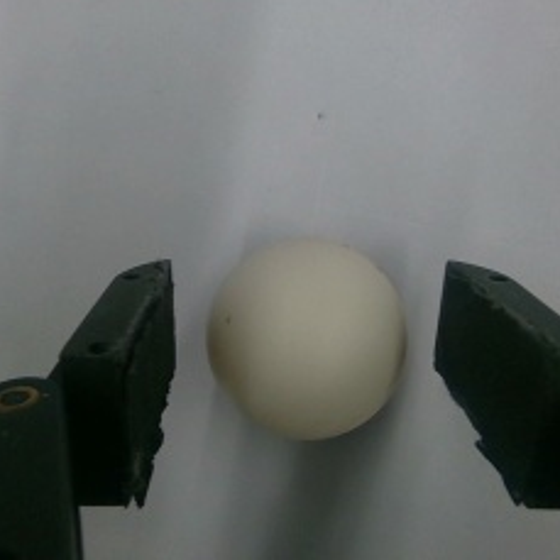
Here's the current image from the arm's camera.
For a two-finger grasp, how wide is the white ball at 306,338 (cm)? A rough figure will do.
4cm.
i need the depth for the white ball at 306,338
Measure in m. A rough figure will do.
0.09m.
